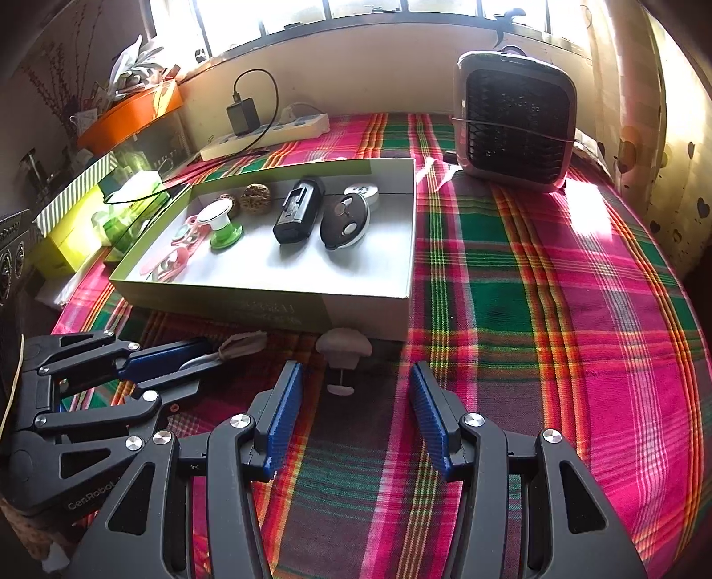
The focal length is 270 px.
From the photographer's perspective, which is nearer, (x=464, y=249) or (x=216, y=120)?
(x=464, y=249)

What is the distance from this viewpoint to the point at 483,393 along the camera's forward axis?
114 millimetres

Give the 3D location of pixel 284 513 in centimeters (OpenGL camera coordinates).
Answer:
(-3.1, -9.4, -9.0)

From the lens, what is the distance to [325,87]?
0.409 meters

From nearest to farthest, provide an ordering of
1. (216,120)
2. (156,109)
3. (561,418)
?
(561,418), (156,109), (216,120)

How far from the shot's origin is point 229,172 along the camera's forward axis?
1.123 feet

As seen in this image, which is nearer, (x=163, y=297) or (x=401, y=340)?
(x=401, y=340)

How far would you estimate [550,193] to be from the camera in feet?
0.659

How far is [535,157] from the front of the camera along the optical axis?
0.177 m

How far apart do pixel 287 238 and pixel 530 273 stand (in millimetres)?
173

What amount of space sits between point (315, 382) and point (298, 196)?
0.482ft

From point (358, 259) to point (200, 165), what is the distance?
44.6 centimetres

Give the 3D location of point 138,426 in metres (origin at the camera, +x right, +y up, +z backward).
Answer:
(-0.087, -0.052, -0.076)

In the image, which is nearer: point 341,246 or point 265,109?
point 341,246

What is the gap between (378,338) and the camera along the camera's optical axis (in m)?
0.135

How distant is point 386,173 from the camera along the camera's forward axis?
209 millimetres

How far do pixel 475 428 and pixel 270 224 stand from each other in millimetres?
212

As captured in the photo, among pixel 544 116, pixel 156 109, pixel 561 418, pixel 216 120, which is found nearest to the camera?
pixel 561 418

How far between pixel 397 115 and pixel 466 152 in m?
0.289

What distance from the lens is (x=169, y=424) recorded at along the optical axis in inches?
4.76

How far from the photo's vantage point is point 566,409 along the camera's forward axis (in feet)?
0.317

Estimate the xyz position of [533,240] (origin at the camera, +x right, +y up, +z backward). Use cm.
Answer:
(13.5, 4.4, -17.1)

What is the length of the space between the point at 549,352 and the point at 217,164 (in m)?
0.513
